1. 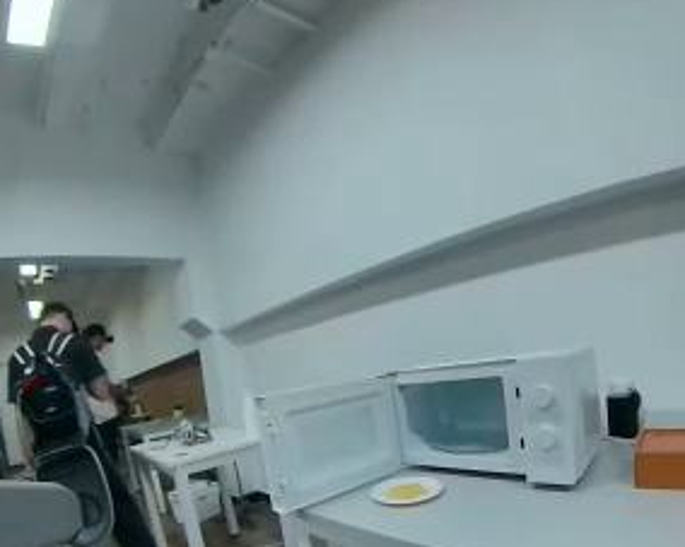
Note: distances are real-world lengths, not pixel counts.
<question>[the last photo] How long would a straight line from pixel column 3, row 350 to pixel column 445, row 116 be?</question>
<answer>roughly 5.6 m</answer>
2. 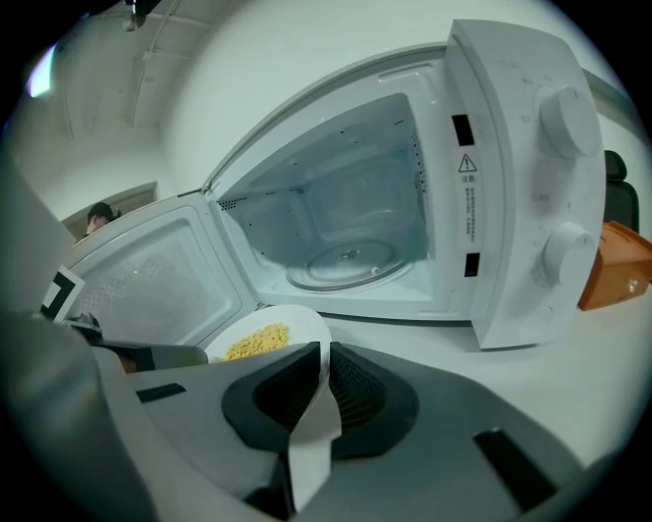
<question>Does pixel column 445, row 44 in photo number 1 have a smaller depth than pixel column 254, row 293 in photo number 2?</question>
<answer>nope</answer>
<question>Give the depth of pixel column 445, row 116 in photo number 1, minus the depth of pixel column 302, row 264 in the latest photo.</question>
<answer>1.2 m</answer>
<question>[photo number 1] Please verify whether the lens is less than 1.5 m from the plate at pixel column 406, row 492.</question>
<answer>yep</answer>
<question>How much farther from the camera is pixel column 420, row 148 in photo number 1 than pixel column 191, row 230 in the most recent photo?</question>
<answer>1.4 m</answer>
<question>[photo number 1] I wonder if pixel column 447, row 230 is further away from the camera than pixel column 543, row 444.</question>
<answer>yep</answer>
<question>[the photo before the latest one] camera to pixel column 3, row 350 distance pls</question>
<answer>roughly 3.8 m</answer>
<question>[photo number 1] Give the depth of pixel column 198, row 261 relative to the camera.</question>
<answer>roughly 3.0 m</answer>
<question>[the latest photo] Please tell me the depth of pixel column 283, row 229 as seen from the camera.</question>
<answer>roughly 0.4 m</answer>
